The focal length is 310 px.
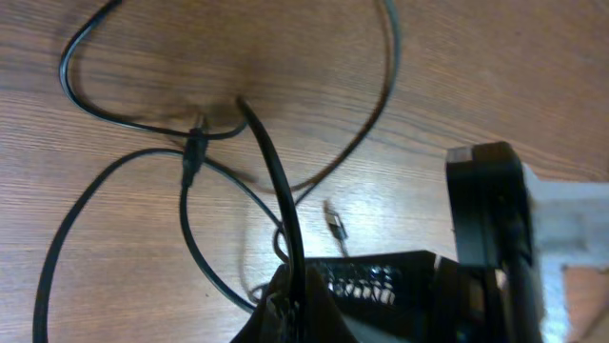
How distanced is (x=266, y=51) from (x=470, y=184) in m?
0.148

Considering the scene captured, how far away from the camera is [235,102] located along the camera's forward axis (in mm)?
204

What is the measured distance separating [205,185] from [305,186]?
7.9 centimetres

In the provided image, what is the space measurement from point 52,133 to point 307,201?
6.93 inches

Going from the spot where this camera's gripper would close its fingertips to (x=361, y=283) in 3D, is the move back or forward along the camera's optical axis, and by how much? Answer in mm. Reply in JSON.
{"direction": "forward", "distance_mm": 63}

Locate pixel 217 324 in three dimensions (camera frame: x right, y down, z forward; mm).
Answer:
(-81, 140, 283)

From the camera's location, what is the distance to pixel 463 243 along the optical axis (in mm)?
105

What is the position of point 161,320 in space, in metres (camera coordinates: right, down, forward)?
(-0.121, 0.125, 0.258)

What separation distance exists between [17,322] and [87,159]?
0.134 meters

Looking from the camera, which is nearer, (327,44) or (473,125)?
(327,44)

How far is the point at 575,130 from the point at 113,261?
1.600 ft

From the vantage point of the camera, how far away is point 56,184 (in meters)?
0.186

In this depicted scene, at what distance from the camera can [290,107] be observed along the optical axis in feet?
0.721

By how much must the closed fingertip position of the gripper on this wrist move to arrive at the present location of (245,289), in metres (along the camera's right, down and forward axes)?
(-0.052, 0.071, 0.182)

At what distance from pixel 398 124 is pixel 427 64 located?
2.05 inches

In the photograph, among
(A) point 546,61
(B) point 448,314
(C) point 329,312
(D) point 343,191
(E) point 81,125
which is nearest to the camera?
(C) point 329,312

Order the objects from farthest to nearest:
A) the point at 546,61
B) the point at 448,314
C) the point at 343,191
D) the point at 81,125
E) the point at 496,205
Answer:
the point at 546,61 → the point at 343,191 → the point at 81,125 → the point at 448,314 → the point at 496,205

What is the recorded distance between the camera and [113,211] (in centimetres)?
20.6

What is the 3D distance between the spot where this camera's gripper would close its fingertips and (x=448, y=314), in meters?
0.065

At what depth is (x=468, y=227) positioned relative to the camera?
103 millimetres

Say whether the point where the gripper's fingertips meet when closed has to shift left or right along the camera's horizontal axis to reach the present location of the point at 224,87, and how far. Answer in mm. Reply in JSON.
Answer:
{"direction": "left", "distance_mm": 51}

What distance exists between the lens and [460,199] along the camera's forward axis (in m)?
0.105

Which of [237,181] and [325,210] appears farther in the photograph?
[325,210]

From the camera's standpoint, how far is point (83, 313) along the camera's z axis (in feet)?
0.751

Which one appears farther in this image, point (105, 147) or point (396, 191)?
point (396, 191)

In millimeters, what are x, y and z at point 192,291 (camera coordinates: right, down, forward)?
(-94, 99, 257)

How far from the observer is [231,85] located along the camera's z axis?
199 mm
